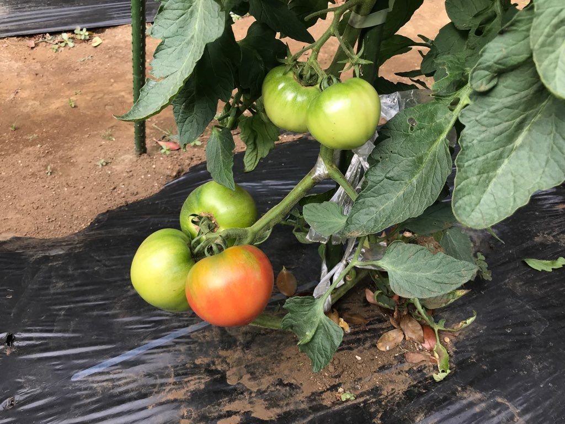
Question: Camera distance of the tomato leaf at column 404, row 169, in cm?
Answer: about 54.9 centimeters

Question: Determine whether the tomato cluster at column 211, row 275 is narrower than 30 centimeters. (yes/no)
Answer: yes

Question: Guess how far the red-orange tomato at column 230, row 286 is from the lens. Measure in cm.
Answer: about 62.4 centimeters

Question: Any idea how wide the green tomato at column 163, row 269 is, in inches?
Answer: about 3.0 inches

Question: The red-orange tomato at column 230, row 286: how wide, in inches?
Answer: about 3.2 inches

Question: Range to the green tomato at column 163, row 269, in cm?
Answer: about 65.3 centimeters

